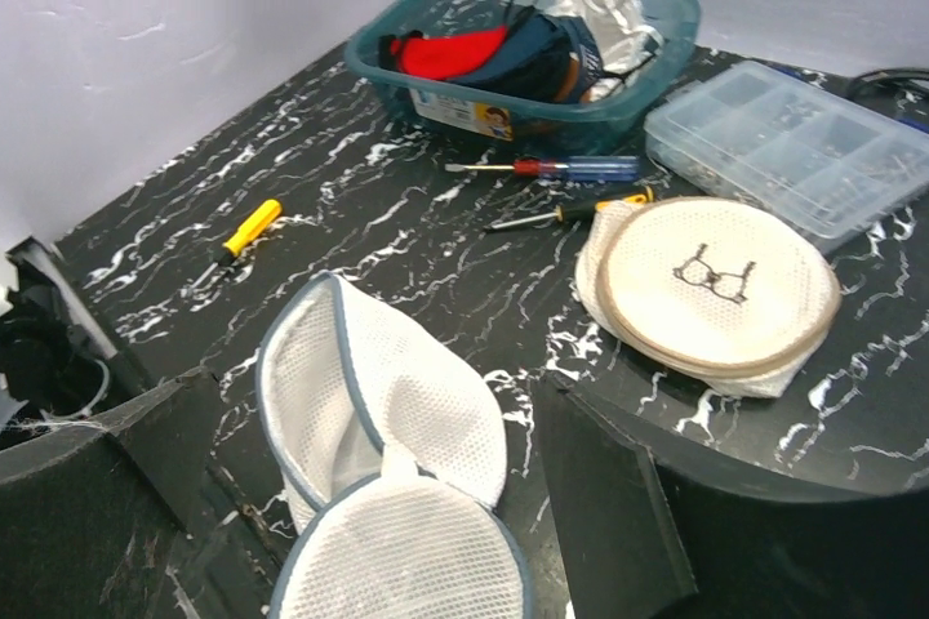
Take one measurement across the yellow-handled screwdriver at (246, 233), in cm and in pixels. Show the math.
Real span ≈ 9.9 cm
Edge pixels: (217, 265), (277, 201)
Span in the image = √((277 - 217)² + (265 - 201)²) = 88 px
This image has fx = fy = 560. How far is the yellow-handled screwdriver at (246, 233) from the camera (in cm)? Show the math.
Distance from the camera = focal length × real span / span in the image = 560 × 9.9 / 88 = 63.0 cm
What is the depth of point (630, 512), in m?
0.088
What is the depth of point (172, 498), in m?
0.116
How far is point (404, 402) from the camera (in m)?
0.347
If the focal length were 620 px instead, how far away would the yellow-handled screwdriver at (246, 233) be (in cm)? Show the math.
Distance from the camera = focal length × real span / span in the image = 620 × 9.9 / 88 = 69.8 cm
